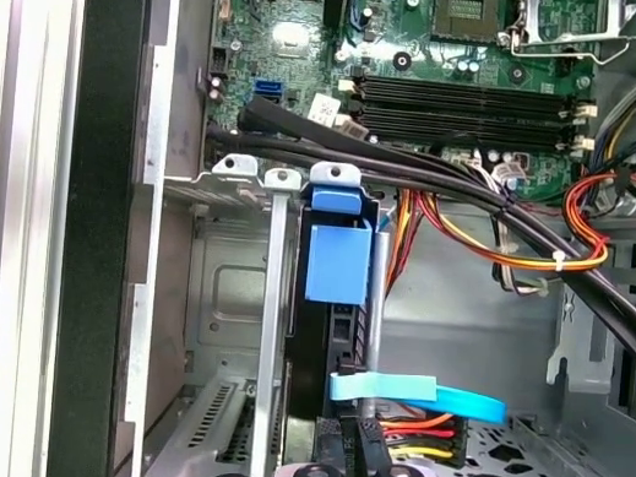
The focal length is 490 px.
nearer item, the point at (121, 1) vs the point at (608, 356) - the point at (121, 1)
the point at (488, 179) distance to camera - 27 centimeters
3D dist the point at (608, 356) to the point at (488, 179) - 12 centimeters
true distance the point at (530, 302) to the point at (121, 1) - 30 centimeters
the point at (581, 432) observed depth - 29 centimeters
